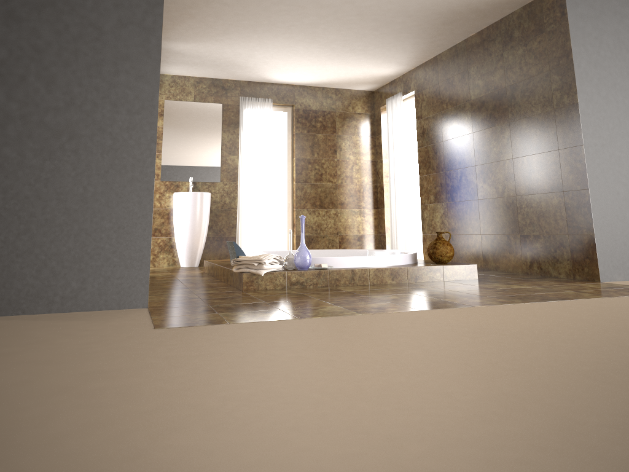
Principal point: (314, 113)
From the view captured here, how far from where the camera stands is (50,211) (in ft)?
9.67

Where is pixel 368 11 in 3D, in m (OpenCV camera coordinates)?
(0.53, -1.00, 5.18)

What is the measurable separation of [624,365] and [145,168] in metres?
2.53

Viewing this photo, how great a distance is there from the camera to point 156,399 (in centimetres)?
135

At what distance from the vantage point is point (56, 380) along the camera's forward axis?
1543mm

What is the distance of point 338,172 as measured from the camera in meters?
7.68

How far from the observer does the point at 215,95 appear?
731cm

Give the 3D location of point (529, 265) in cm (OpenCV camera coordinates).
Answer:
(195, 138, 482)

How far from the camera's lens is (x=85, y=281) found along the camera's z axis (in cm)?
293

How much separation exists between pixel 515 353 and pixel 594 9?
3.81m

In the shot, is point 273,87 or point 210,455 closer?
point 210,455

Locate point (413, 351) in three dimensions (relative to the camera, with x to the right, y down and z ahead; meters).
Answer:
(0.35, 0.83, 1.85)

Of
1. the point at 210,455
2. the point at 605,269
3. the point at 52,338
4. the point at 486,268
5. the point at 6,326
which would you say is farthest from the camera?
the point at 486,268

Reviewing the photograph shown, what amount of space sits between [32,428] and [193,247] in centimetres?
542

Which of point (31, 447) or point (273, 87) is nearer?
point (31, 447)

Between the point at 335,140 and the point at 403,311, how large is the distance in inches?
199

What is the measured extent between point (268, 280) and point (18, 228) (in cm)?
172

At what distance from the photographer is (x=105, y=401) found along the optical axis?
1.35 metres

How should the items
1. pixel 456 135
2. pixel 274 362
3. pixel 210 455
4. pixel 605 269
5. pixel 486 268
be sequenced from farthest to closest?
pixel 456 135
pixel 486 268
pixel 605 269
pixel 274 362
pixel 210 455

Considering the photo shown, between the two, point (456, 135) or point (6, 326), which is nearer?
point (6, 326)

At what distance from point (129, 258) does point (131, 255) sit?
0.05 feet

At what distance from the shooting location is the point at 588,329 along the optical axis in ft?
7.29

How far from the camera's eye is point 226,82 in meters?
7.41
